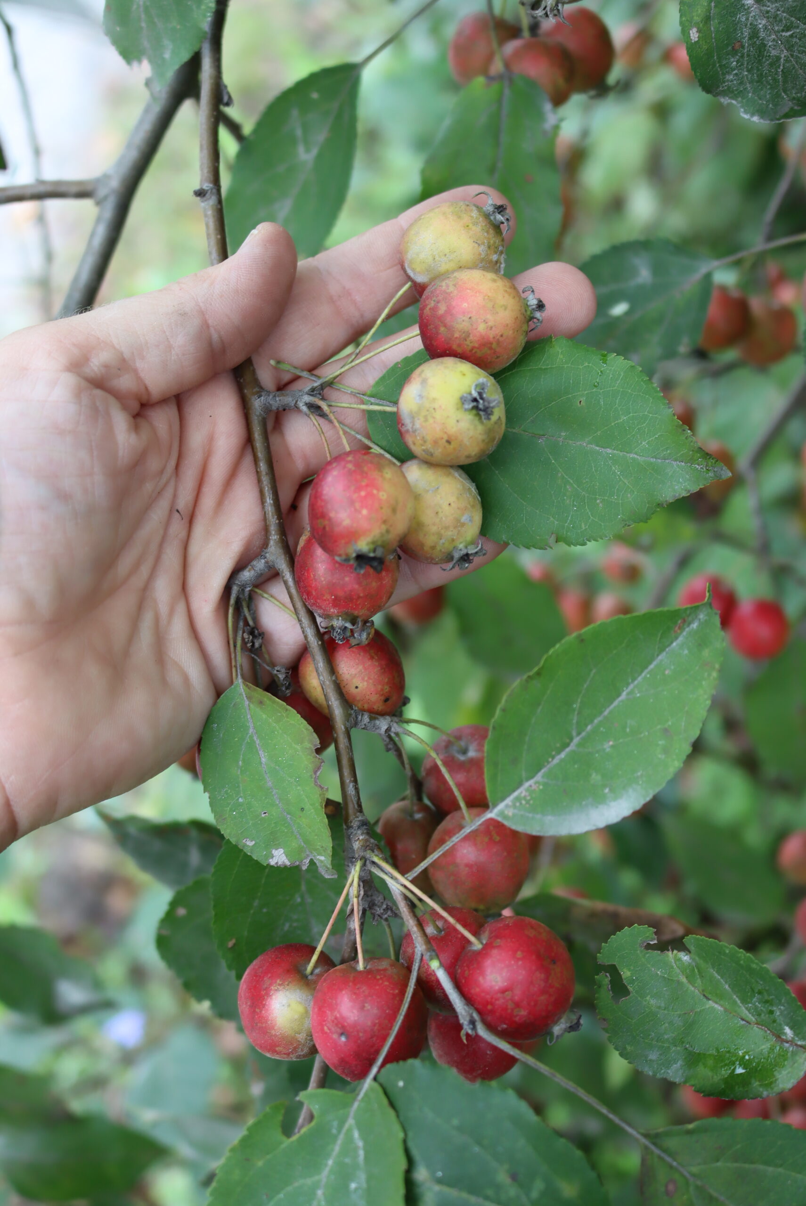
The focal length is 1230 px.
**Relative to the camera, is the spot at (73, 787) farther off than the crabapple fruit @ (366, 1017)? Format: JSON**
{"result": true}

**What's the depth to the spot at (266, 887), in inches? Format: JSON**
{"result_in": 11.5}

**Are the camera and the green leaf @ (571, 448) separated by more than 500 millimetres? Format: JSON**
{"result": false}

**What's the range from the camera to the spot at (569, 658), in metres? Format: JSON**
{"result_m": 0.268}

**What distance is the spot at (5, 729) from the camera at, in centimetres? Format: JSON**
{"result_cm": 29.1}

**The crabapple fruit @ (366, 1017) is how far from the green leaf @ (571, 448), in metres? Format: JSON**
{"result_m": 0.134}

